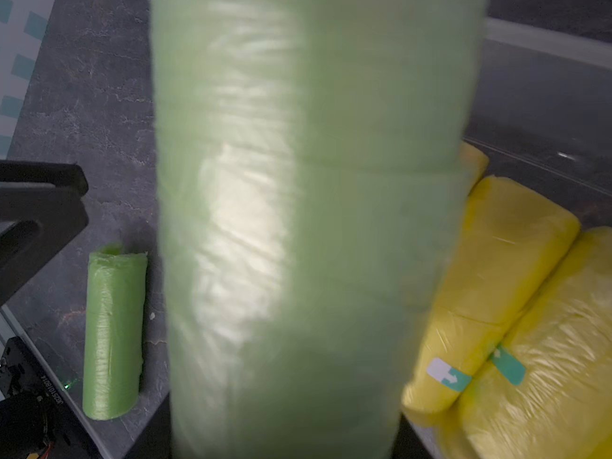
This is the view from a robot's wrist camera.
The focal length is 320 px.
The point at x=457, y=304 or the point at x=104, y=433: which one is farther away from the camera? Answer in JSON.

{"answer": "point at x=104, y=433"}

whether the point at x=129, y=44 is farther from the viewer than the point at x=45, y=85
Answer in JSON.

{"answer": false}

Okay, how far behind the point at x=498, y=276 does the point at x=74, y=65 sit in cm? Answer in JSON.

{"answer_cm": 18.2}

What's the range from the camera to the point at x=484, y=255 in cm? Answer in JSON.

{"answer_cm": 17.7}

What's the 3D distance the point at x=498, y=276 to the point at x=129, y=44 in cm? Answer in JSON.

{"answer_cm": 39.5}

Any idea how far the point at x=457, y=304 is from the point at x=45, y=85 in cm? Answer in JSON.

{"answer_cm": 52.1}

